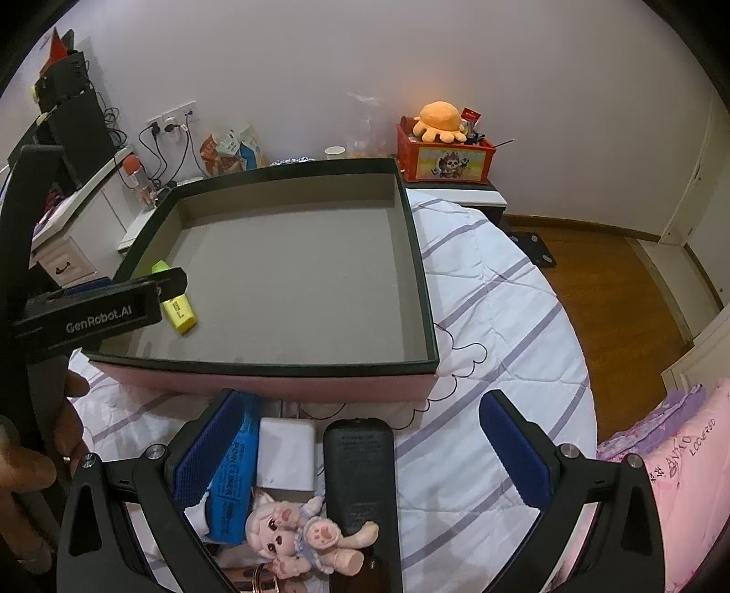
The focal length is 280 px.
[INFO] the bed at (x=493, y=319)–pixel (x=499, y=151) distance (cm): 120.8
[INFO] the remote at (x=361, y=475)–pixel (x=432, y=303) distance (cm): 14.7
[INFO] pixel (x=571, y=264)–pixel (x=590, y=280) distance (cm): 14.6
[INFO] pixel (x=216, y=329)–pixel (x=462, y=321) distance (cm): 21.0
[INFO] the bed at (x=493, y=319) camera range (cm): 22.0
